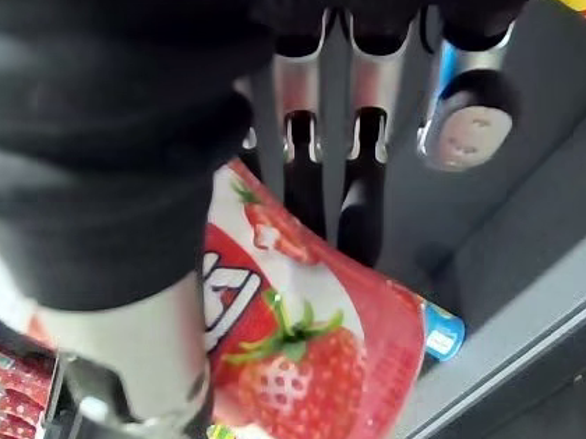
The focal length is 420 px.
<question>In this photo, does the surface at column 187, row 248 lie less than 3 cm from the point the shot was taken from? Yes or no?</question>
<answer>No</answer>
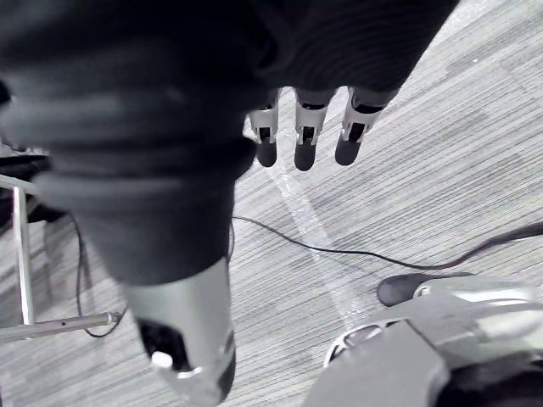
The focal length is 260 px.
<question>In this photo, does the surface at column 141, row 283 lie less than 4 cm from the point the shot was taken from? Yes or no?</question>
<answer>No</answer>
